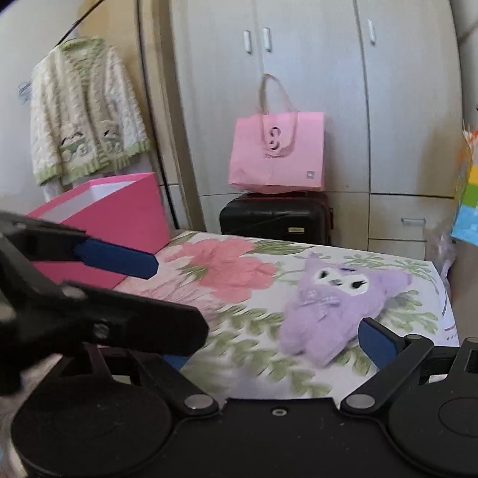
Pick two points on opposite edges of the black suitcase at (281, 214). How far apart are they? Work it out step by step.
True size: about 35.9 cm
Endpoints: (224, 208), (332, 220)
Size in the image = sqrt((332 - 224)^2 + (220 - 208)^2) = 109 px
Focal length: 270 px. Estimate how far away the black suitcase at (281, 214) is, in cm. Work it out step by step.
Depth = focal length * true size / size in the image = 270 * 35.9 / 109 = 88.9 cm
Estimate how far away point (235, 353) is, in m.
0.203
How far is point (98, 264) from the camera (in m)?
0.147
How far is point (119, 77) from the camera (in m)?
0.856
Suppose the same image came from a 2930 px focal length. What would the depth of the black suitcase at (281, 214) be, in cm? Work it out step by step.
Depth = focal length * true size / size in the image = 2930 * 35.9 / 109 = 965.0 cm
